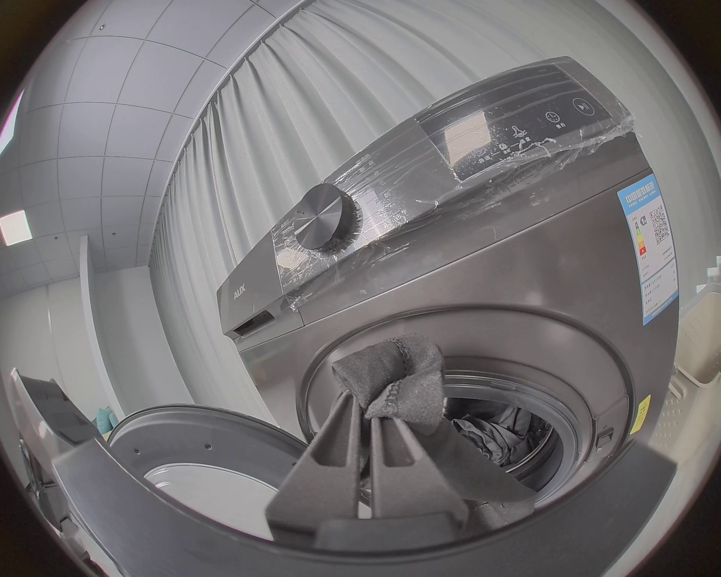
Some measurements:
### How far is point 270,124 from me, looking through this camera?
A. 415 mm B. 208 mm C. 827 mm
C

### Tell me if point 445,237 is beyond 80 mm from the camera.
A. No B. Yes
B

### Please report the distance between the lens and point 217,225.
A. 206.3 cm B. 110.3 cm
B

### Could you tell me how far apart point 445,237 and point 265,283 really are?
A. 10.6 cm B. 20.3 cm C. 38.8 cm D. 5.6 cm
B

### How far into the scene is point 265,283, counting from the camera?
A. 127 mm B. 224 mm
B

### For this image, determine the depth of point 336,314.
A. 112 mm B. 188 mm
B

